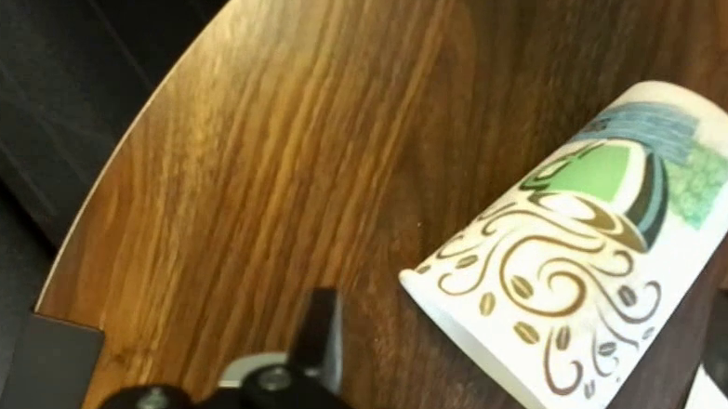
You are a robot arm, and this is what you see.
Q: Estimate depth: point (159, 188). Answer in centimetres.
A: 25.2
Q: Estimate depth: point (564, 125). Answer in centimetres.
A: 27.6
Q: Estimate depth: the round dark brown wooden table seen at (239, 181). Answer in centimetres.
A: 25.7
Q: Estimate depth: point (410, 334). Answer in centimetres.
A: 28.3
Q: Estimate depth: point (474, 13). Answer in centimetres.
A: 26.0
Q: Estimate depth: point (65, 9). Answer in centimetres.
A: 117.6
